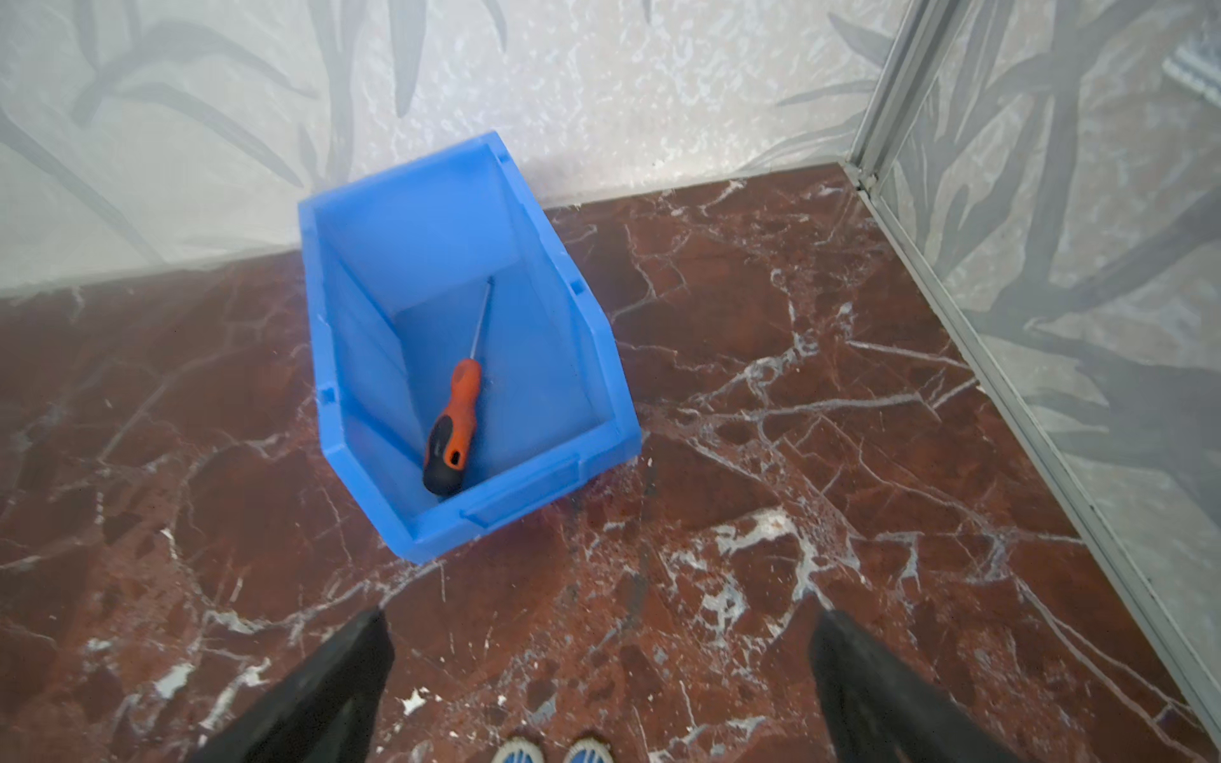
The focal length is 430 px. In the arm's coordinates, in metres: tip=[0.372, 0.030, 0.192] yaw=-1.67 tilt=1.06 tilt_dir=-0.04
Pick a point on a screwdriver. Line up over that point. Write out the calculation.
Screwdriver: pixel (451, 433)
Where the gripper would land: (626, 666)
Offset right in the picture: about -0.111 m
Offset up in the picture: about 0.126 m
Picture right, in the arm's axes = (cos(yaw), sin(yaw)) = (cos(-1.67), sin(-1.67)) = (-0.099, -0.995)
Picture up, in the arm's axes = (-sin(yaw), cos(yaw)) = (0.995, -0.099)
Move = offset right * picture right + offset up * picture up = -0.111 * (-0.099, -0.995) + 0.126 * (0.995, -0.099) = (0.136, 0.098) m
New position = tip + move = (0.372, 0.030) + (0.136, 0.098) = (0.508, 0.128) m
Length of the move = sqrt(0.136^2 + 0.098^2) = 0.168 m
Lined up before moving (within 0.02 m)? 0.168 >= 0.02, so no
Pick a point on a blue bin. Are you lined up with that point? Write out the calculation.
Blue bin: pixel (409, 236)
Where the gripper would land: (626, 666)
Offset right in the picture: about -0.158 m
Offset up in the picture: about 0.273 m
Picture right, in the arm's axes = (cos(yaw), sin(yaw)) = (cos(-1.67), sin(-1.67)) = (-0.099, -0.995)
Picture up, in the arm's axes = (-sin(yaw), cos(yaw)) = (0.995, -0.099)
Move = offset right * picture right + offset up * picture up = -0.158 * (-0.099, -0.995) + 0.273 * (0.995, -0.099) = (0.287, 0.130) m
New position = tip + move = (0.372, 0.030) + (0.287, 0.130) = (0.659, 0.160) m
Length of the move = sqrt(0.287^2 + 0.130^2) = 0.315 m
Lined up (within 0.02 m)? 0.315 >= 0.02, so no
